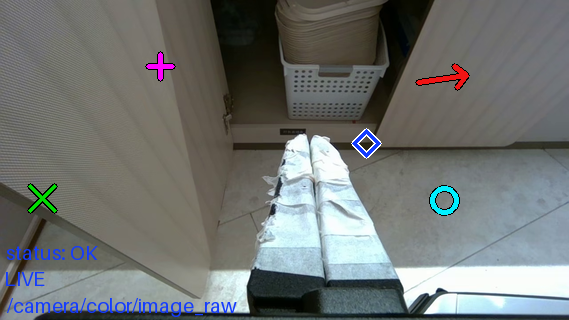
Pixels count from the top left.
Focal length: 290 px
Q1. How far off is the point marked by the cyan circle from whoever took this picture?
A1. It's roughly 802 mm from the lens.

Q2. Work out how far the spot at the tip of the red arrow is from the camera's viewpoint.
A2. The camera is 619 mm from the spot at the tip of the red arrow.

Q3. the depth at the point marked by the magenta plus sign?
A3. It's about 355 mm away.

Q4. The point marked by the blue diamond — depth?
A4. The camera is 885 mm from the point marked by the blue diamond.

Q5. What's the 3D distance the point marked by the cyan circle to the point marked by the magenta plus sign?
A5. The distance is about 780 mm.

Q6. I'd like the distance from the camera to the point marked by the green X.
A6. Close to 193 mm.

